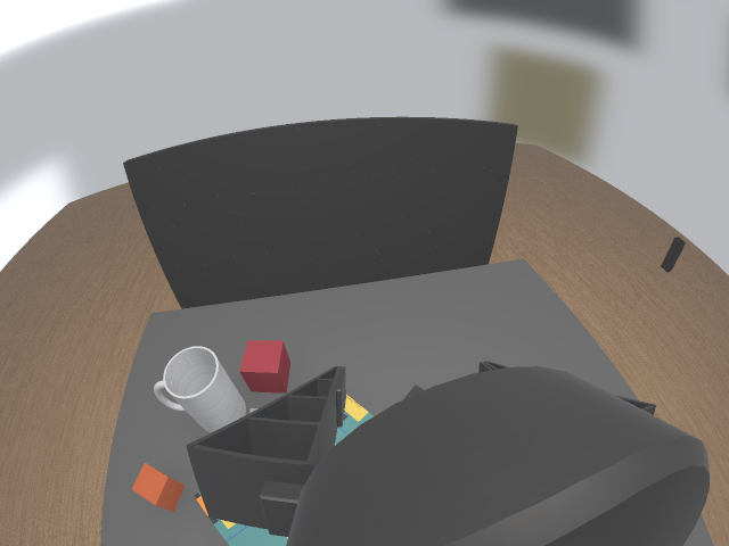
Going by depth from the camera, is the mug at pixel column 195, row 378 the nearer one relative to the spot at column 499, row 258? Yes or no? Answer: yes
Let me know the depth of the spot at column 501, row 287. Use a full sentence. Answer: Seen from the camera, the spot at column 501, row 287 lies at a depth of 57.7cm.
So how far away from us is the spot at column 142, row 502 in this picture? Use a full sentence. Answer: Judging by eye, the spot at column 142, row 502 is 23.6cm from the camera.
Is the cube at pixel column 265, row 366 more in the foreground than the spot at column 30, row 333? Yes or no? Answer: yes
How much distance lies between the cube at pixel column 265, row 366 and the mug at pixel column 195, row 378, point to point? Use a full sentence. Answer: From the cube at pixel column 265, row 366 to the mug at pixel column 195, row 378 it is 10.8cm.
